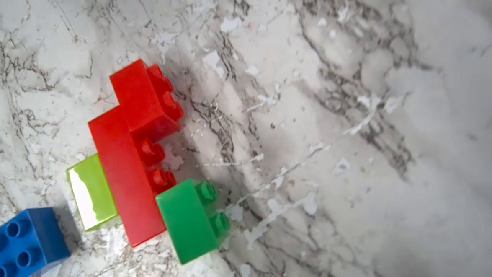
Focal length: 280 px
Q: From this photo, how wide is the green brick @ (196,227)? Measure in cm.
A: The green brick @ (196,227) measures 2.3 centimeters across.
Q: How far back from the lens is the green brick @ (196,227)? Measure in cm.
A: The camera is separated from the green brick @ (196,227) by 12.4 centimeters.
